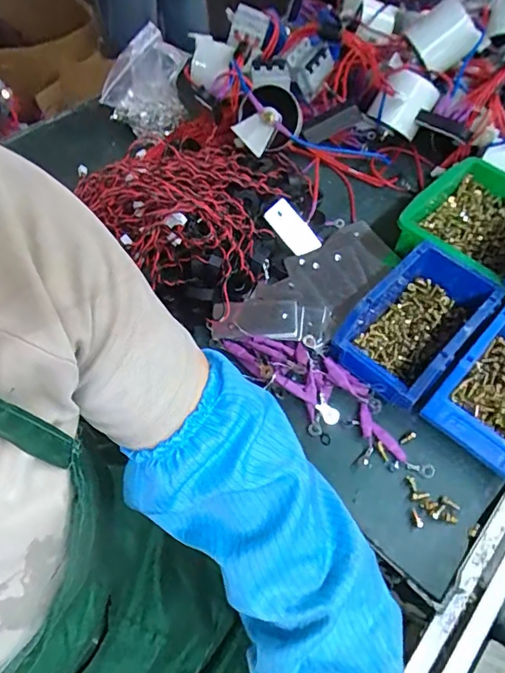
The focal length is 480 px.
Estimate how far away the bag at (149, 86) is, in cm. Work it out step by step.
Endpoints: (181, 50), (120, 121)
True size ≈ 13.3 cm
Apparent size = √((181 − 120)² + (121 − 50)²) = 94 px
Depth = focal length × true size ÷ apparent size = 480 × 13.3 ÷ 94 = 67.9 cm
